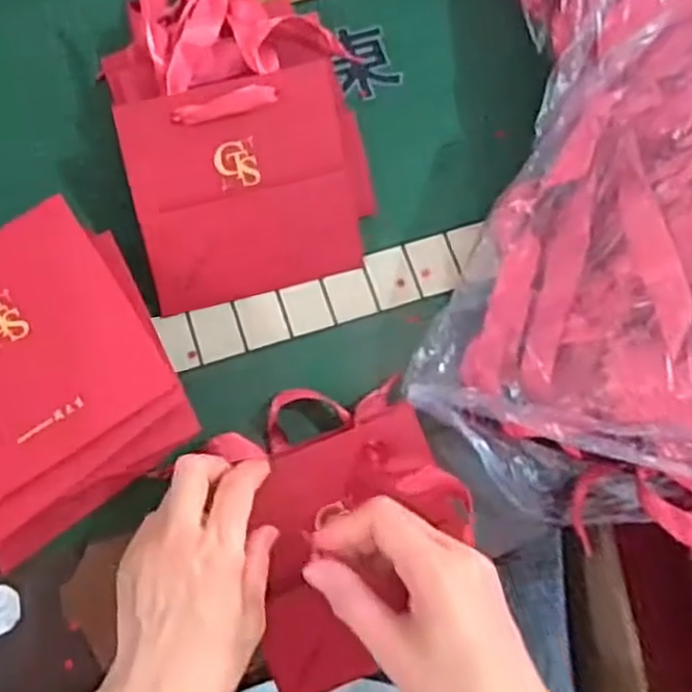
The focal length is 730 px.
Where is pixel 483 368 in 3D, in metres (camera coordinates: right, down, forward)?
(0.082, 0.011, 0.482)

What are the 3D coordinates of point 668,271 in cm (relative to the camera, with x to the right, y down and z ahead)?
(17.6, -4.5, 44.3)

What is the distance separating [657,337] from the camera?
17.12 inches

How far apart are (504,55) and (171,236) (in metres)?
0.29

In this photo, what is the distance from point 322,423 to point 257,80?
0.23 m

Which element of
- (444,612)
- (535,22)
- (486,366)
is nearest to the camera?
(444,612)

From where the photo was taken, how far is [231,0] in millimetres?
458

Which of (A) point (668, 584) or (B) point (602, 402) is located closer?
(B) point (602, 402)

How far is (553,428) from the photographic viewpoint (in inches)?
18.33

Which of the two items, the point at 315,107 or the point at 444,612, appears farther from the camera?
the point at 315,107

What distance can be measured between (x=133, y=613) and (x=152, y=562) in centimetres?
2.5

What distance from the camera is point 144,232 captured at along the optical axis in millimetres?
447

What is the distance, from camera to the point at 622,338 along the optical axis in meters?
0.44

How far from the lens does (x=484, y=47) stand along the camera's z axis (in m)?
0.55

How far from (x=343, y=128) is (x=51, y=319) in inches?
8.63

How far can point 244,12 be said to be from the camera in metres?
0.46

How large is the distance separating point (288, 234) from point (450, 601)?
0.24 m

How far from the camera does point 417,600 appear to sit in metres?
0.37

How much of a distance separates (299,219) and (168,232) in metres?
0.09

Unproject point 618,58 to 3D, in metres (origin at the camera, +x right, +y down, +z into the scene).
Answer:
(0.160, -0.174, 0.452)

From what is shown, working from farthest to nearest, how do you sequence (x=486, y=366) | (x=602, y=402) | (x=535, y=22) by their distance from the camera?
(x=535, y=22)
(x=486, y=366)
(x=602, y=402)

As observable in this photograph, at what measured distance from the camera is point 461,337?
49.8 centimetres
